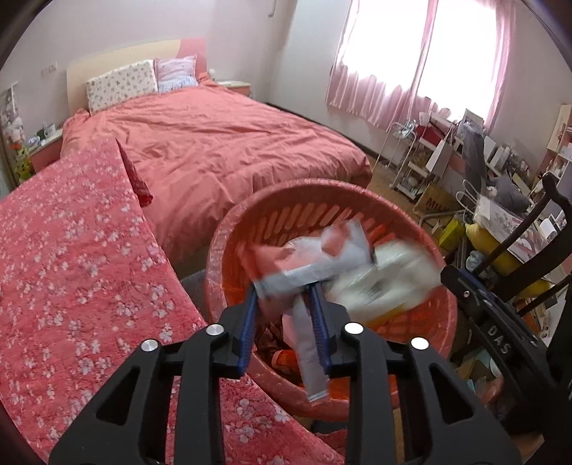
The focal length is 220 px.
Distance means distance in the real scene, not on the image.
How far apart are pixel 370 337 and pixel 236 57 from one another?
9.666ft

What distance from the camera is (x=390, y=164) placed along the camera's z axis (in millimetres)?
2009

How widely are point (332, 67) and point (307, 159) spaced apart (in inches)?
75.80

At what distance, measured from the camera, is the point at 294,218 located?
12.16 inches

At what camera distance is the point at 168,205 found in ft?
1.755

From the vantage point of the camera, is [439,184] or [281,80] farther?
[281,80]

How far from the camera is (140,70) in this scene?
47.89 inches

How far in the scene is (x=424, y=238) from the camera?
25.0 cm

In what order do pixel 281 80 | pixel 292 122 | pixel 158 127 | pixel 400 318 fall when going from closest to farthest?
1. pixel 400 318
2. pixel 158 127
3. pixel 292 122
4. pixel 281 80

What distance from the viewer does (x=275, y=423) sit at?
0.095m

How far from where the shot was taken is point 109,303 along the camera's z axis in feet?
0.397

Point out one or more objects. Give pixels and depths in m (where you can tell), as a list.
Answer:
- red floral blanket (71, 250)
- red slotted basket (304, 187): 0.280 m

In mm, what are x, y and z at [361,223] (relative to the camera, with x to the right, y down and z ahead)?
(114, -15, 315)

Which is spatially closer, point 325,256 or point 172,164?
point 325,256

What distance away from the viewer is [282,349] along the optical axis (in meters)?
0.346

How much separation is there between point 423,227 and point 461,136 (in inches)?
32.73

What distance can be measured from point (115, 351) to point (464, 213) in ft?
5.456

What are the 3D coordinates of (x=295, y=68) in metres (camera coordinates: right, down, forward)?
(0.133, -2.109, 2.243)
